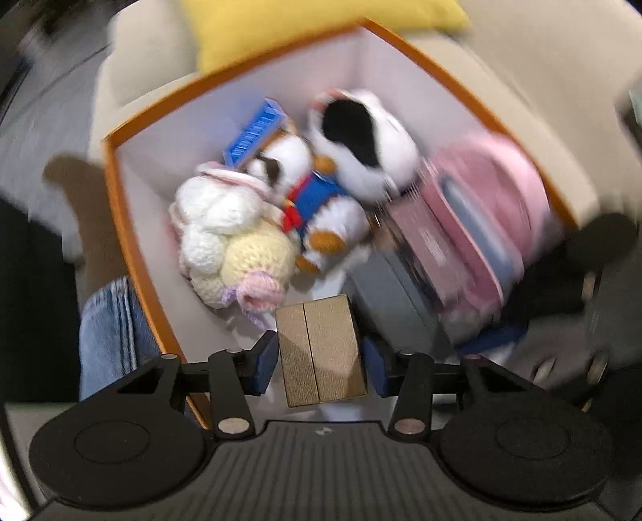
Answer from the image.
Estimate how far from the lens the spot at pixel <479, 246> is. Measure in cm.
15.6
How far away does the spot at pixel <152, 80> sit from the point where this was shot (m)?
0.353
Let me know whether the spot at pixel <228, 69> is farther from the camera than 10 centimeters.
Yes.
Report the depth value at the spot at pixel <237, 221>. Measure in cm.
18.6
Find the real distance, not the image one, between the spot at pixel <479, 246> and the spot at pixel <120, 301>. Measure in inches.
9.6
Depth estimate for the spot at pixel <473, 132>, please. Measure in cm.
18.7
